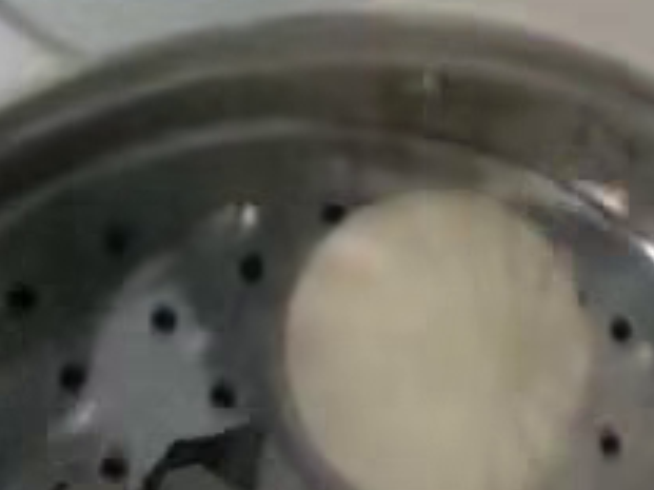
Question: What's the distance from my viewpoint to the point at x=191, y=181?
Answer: It's about 25.8 cm away.

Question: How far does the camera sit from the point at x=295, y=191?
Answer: The point at x=295, y=191 sits about 26.6 cm away.

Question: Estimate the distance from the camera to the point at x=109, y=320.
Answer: 25.7 cm.

